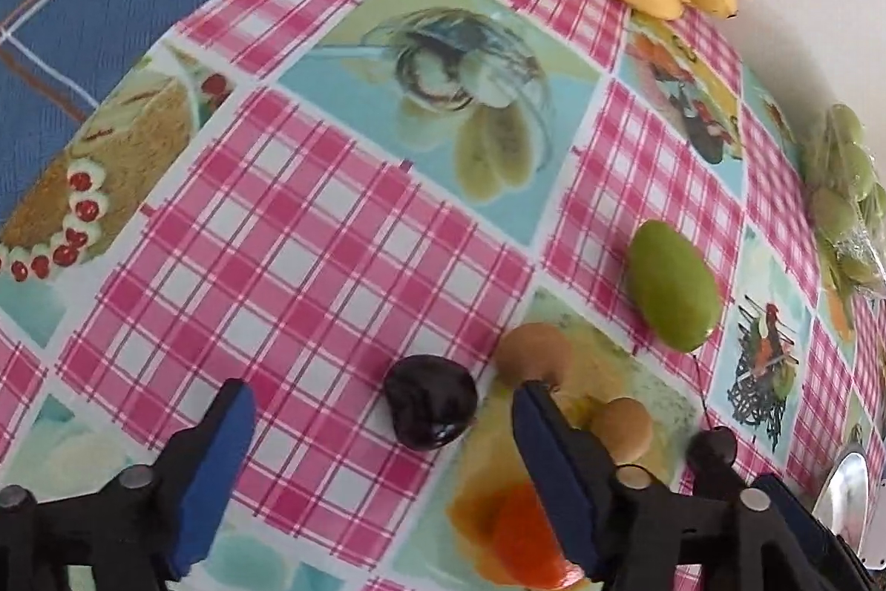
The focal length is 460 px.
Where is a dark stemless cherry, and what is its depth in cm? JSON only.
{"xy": [429, 394], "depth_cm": 12.5}
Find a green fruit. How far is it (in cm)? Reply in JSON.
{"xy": [672, 283], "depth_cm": 15.1}
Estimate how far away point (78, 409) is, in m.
0.116
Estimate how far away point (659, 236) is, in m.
0.157
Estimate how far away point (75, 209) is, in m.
0.130
